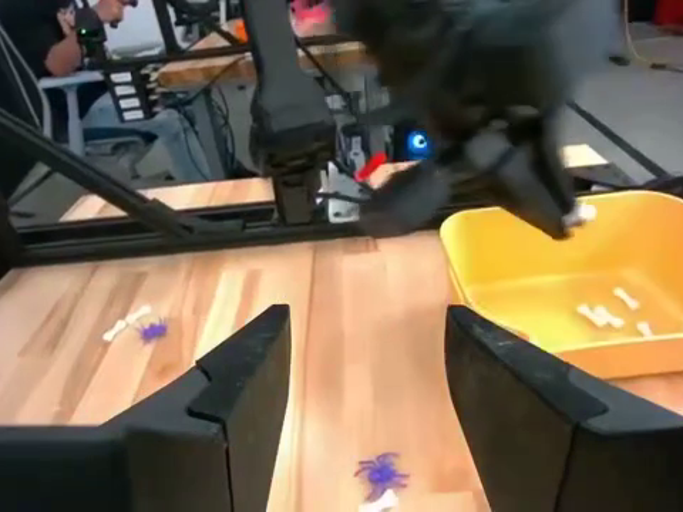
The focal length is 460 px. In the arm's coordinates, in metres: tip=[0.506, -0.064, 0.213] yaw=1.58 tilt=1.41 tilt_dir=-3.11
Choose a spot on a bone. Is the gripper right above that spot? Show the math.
Bone: pixel (622, 293)
Going straight down, the gripper lands: below the picture
Gap right in the picture ≈ 0.223 m
Gap up in the picture ≈ 0.240 m
Picture right, in the arm's axes = (cos(yaw), sin(yaw)) = (cos(1.58), sin(1.58)) = (-0.009, 1.000)
Picture up, in the arm's axes = (-sin(yaw), cos(yaw)) = (-1.000, -0.009)
Move = gap right × picture right + gap up × picture up = 0.223 × (-0.009, 1.000) + 0.240 × (-1.000, -0.009) = (-0.242, 0.221) m
Goal = tip + move = (0.506, -0.064) + (-0.242, 0.221) = (0.264, 0.157) m
Distance to move = √((-0.242)² + 0.221²) = 0.328 m
Lined up (within 0.02 m)? 0.328 ≥ 0.02, so no
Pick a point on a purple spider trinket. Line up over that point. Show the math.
Purple spider trinket: pixel (379, 470)
Going straight down, the gripper lands: below the picture
Gap right in the picture ≈ 0.000 m
Gap up in the picture ≈ 0.102 m
Picture right, in the arm's axes = (cos(yaw), sin(yaw)) = (cos(1.58), sin(1.58)) = (-0.009, 1.000)
Picture up, in the arm's axes = (-sin(yaw), cos(yaw)) = (-1.000, -0.009)
Move = gap right × picture right + gap up × picture up = 0.000 × (-0.009, 1.000) + 0.102 × (-1.000, -0.009) = (-0.102, -0.001) m
Goal = tip + move = (0.506, -0.064) + (-0.102, -0.001) = (0.404, -0.065) m
Distance to move = √((-0.102)² + (-0.001)²) = 0.102 m
Lined up to begin with (within 0.02 m)? 0.102 ≥ 0.02, so no
